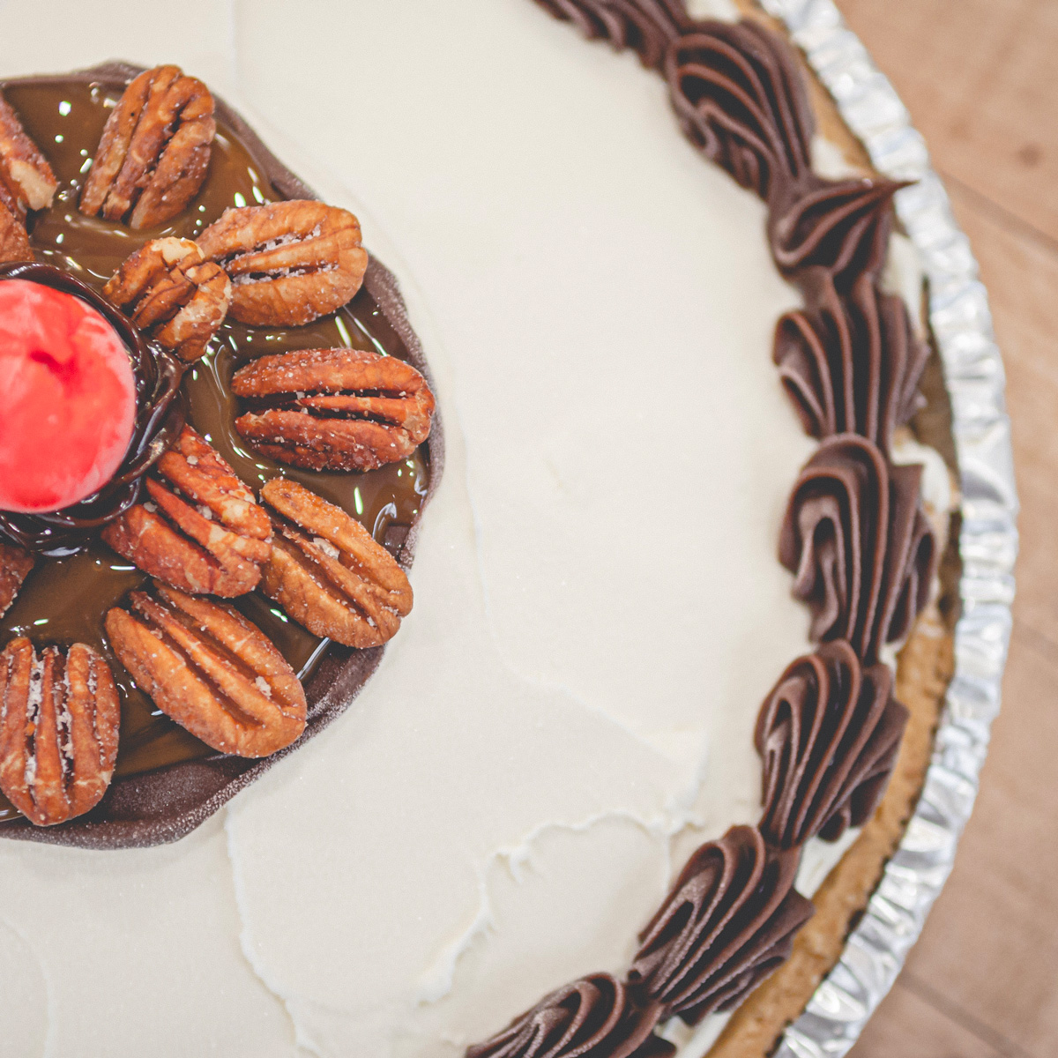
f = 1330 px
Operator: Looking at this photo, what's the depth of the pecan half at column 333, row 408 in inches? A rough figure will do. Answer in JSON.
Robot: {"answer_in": 6}
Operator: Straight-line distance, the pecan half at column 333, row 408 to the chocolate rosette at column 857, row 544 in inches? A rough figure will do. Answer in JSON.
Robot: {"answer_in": 3}
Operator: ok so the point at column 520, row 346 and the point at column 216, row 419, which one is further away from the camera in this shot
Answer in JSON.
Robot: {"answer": "point at column 520, row 346"}
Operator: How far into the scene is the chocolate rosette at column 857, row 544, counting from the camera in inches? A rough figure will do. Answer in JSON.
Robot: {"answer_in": 7}
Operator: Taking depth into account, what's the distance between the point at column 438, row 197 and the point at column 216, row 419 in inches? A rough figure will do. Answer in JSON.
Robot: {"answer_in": 2}
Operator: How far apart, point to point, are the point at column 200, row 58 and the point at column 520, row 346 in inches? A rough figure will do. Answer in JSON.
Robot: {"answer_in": 2}
